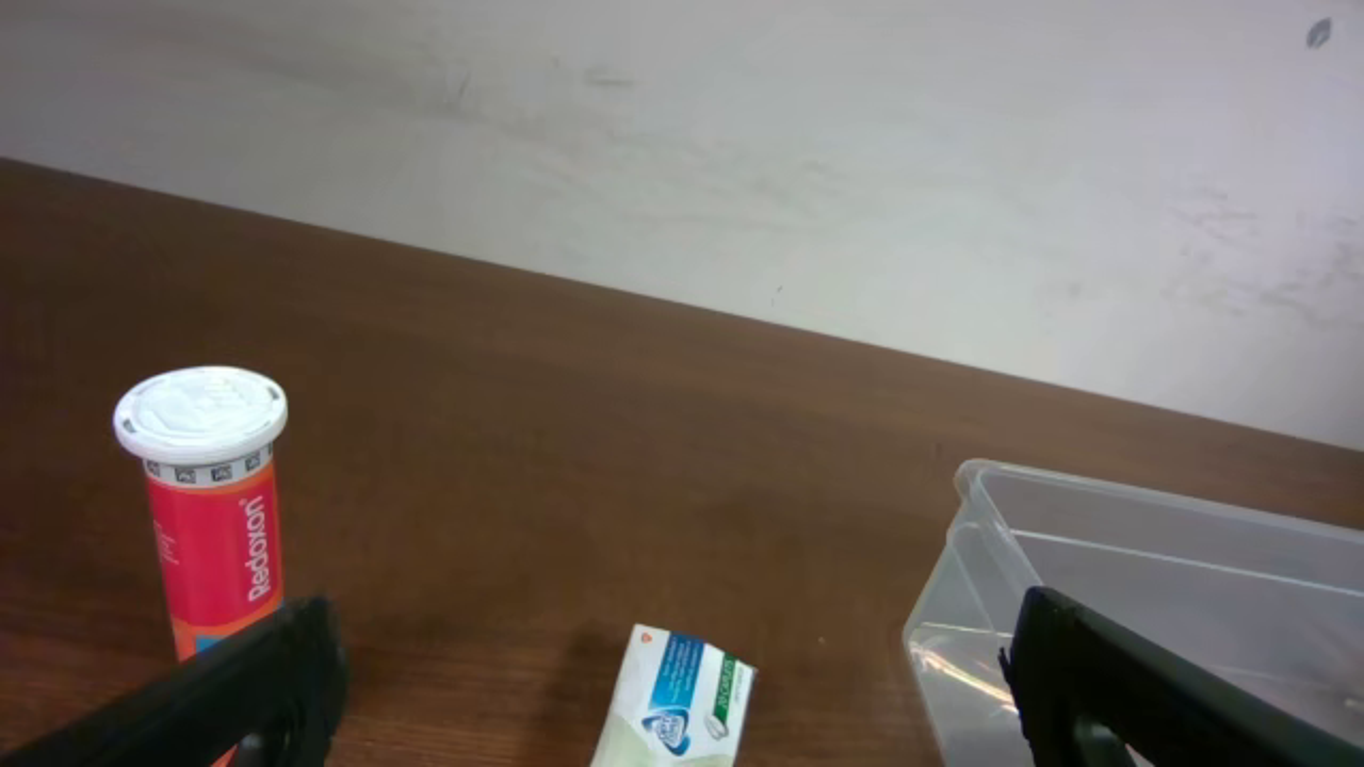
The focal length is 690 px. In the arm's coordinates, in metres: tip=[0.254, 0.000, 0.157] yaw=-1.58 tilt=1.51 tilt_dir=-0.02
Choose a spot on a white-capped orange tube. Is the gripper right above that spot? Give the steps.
White-capped orange tube: at (209, 512)
Spot straight below the gripper: below the picture
Error right in the picture ≈ -0.102 m
Error up in the picture ≈ 0.059 m
Picture right, in the arm's axes = (cos(yaw), sin(yaw)) = (cos(-1.58), sin(-1.58)) = (-0.009, -1.000)
Picture up, in the arm's axes = (-sin(yaw), cos(yaw)) = (1.000, -0.009)
Move = error right × picture right + error up × picture up = -0.102 × (-0.009, -1.000) + 0.059 × (1.000, -0.009) = (0.060, 0.101) m
Goal = tip + move = (0.254, 0.000) + (0.060, 0.101) = (0.314, 0.101) m
Distance to move = √(0.060² + 0.101²) = 0.117 m
Lined up (within 0.02 m)? 0.117 ≥ 0.02, so no
